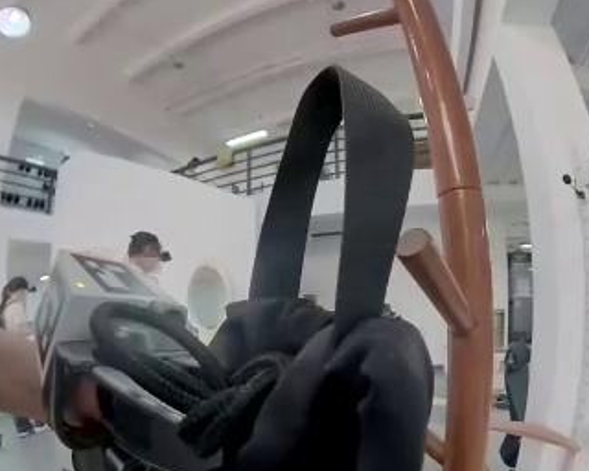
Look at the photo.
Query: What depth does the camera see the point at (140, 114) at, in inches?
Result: Around 248.0 in.
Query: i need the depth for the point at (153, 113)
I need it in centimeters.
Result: Maybe 653.3 cm.
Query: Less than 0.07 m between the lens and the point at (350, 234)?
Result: no
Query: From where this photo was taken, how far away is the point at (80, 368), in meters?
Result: 0.124 m from the camera.
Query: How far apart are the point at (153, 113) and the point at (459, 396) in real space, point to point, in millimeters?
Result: Approximately 7942 mm.
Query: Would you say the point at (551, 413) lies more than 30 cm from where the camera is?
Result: yes
